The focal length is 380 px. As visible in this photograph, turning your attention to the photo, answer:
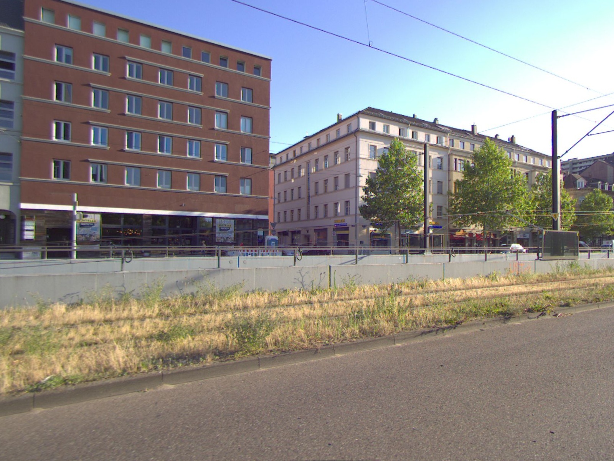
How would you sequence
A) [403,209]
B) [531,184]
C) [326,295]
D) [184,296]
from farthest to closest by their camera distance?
[531,184] → [403,209] → [326,295] → [184,296]

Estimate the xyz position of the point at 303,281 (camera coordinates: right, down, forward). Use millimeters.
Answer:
(-75, 1277, 9995)

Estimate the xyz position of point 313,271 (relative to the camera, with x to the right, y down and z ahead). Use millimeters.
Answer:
(196, 1055, 10156)

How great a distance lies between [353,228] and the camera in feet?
155

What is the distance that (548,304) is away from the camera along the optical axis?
737cm

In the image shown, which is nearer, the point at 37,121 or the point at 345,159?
the point at 37,121

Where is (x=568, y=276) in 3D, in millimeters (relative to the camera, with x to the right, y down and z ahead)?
(9605, 1619, 13174)

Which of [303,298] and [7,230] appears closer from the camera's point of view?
[303,298]

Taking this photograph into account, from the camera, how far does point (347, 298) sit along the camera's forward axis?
27.5ft

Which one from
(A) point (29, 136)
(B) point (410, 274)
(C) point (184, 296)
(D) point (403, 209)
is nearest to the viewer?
(C) point (184, 296)

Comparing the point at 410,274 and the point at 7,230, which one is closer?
the point at 410,274

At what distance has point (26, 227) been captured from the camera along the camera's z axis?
3161 cm

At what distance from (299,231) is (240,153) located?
69.6 feet

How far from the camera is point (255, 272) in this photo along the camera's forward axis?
31.0 ft

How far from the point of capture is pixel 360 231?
46.9 m

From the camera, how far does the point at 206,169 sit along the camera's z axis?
125 ft

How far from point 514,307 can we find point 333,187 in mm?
45460

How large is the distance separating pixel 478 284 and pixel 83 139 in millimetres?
33882

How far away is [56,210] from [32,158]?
14.0 ft

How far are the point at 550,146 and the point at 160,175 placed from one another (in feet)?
120

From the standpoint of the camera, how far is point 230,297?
328 inches

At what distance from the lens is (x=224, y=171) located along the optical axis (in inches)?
1531

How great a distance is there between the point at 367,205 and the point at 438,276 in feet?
92.4
